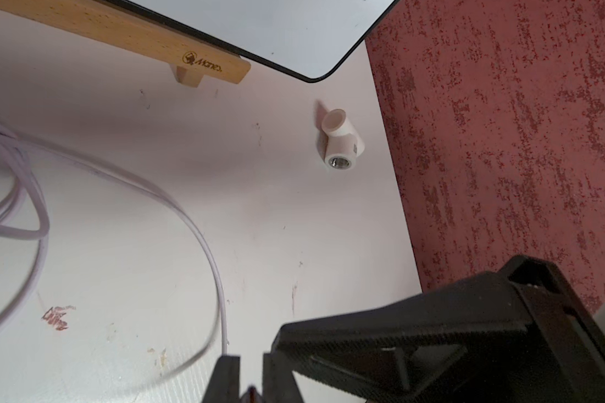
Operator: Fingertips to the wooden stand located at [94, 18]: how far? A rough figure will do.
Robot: 7 inches
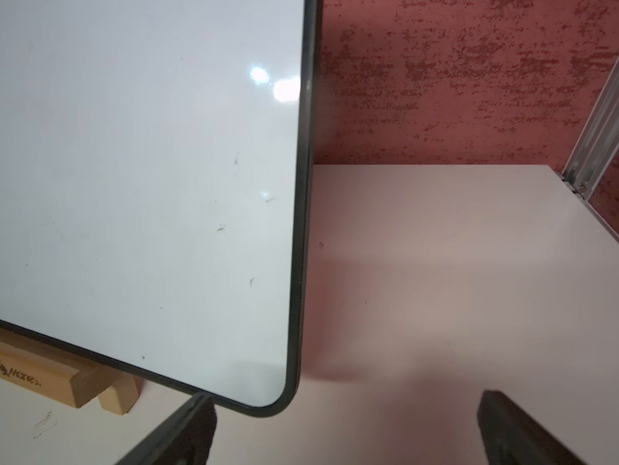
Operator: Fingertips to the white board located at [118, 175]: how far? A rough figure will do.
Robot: 6 inches
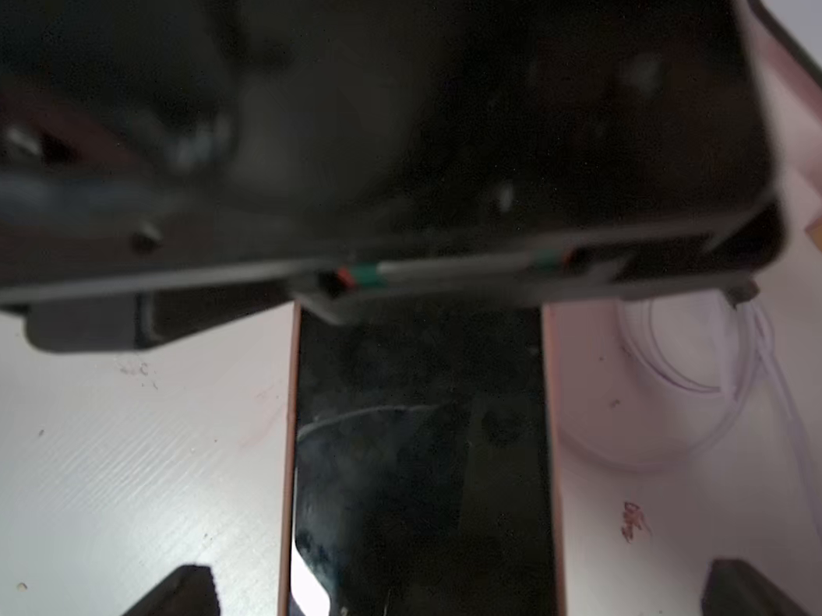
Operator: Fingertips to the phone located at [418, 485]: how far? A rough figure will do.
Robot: 2 inches
